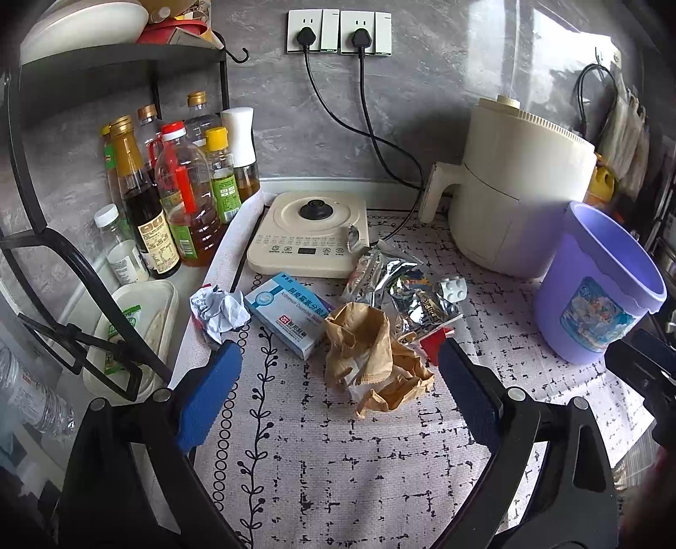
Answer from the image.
Operator: For this image, determine the depth of the crumpled brown paper bag. Roughly is fine.
Robot: ~206 mm
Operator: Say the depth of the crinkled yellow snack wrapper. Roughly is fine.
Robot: not visible
Operator: Point to a silver foil wrapper, then give the depth in millimetres.
Robot: (406, 292), 279 mm
Operator: Quick one: depth of the cream air fryer? Roughly is fine.
Robot: ~268 mm
